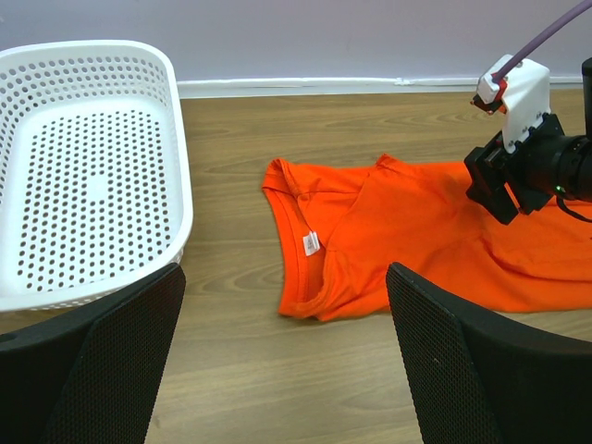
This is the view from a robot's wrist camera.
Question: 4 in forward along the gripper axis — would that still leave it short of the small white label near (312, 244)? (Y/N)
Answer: Y

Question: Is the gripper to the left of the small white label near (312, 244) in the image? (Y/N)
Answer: Y

